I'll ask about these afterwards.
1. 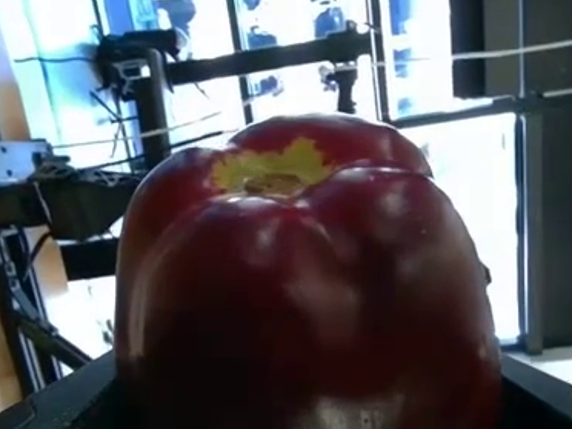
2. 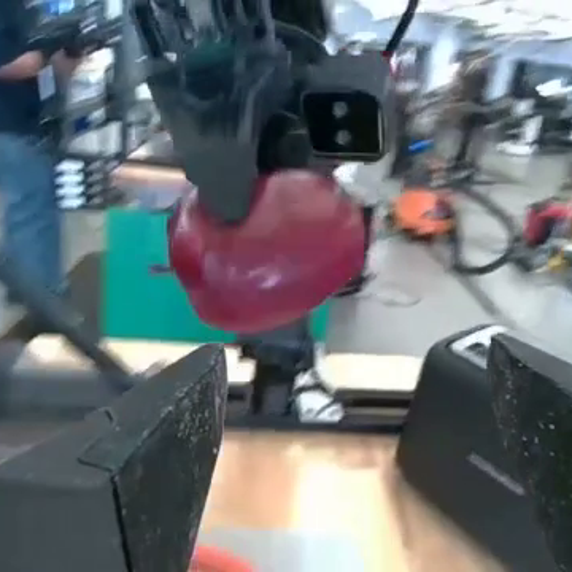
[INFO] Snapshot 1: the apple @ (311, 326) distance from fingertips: 4.3 centimeters
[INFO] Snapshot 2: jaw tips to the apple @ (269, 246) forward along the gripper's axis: 11.3 centimeters
